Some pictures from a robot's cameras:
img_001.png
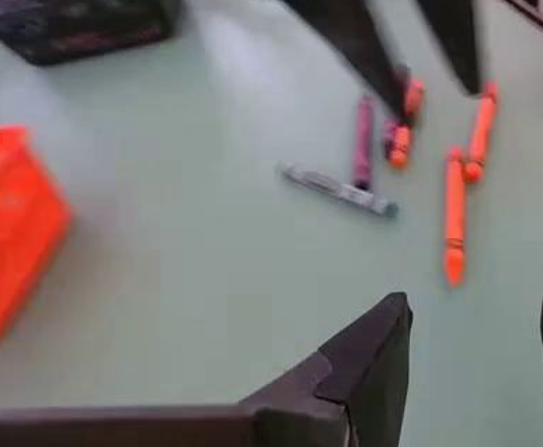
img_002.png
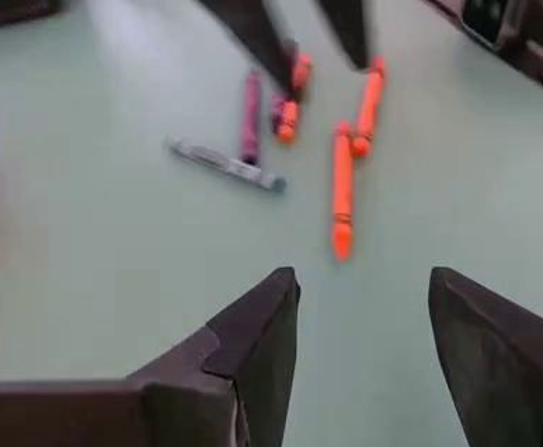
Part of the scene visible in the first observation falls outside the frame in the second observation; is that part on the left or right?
Left
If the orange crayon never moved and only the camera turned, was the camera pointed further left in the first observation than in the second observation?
Yes
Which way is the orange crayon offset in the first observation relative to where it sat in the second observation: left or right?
Right
